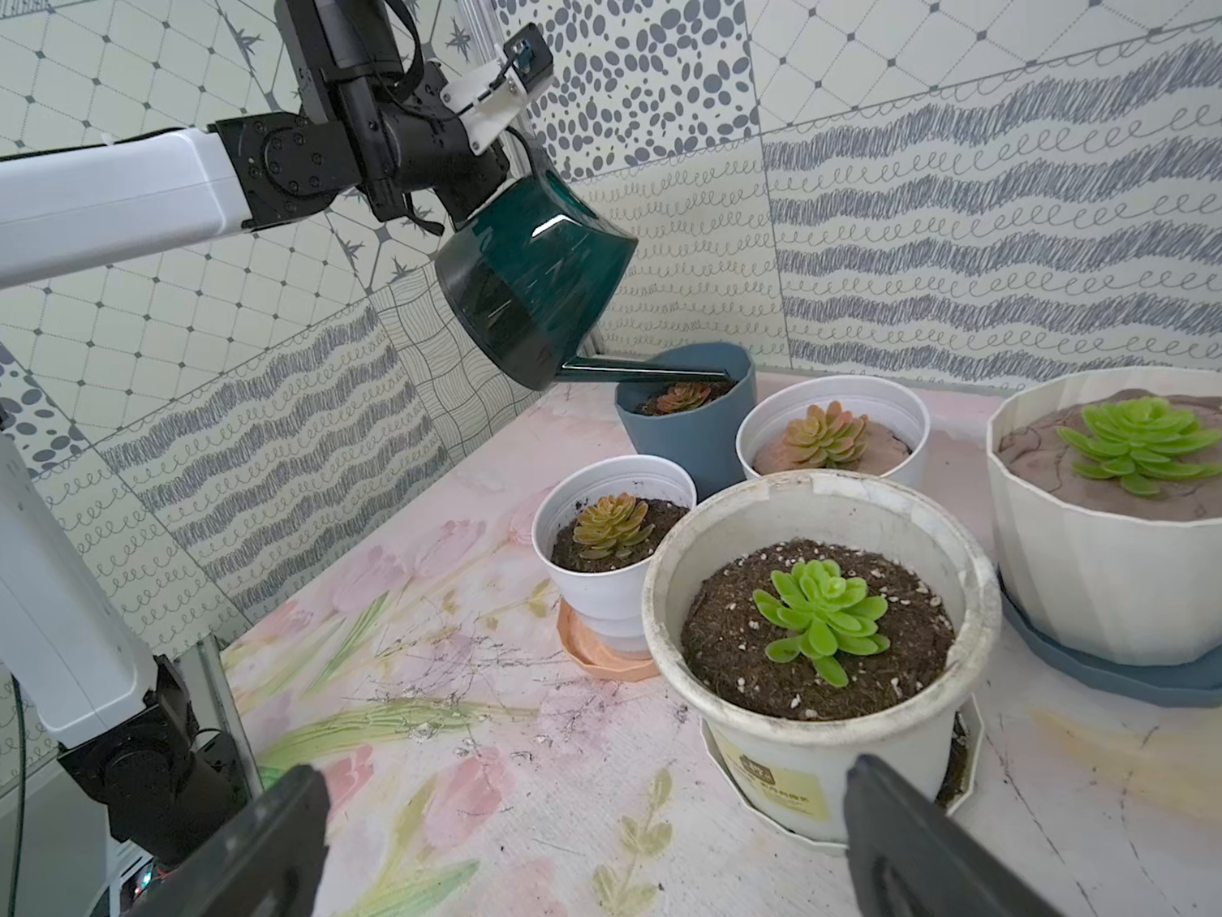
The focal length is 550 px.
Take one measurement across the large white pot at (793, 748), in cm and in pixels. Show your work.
Real span ~ 15.2 cm
Opposite edges: (708, 724), (975, 542)
Span in the image = sqrt((975 - 708)**2 + (724 - 542)**2) = 323 px
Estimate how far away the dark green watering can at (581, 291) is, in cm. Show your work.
Real span ~ 16.4 cm
Opposite edges: (505, 372), (633, 237)
Span in the image = sqrt((633 - 505)**2 + (372 - 237)**2) = 186 px
Distance from the camera = focal length * real span / span in the image = 550 * 16.4 / 186 = 48.5 cm
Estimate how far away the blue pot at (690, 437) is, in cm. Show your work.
Real span ~ 11.9 cm
Opposite edges: (635, 449), (755, 391)
Span in the image = sqrt((755 - 635)**2 + (449 - 391)**2) = 133 px
Distance from the camera = focal length * real span / span in the image = 550 * 11.9 / 133 = 49.2 cm
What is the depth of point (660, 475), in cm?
45.1
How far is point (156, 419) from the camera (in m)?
0.631
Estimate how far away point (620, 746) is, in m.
0.404
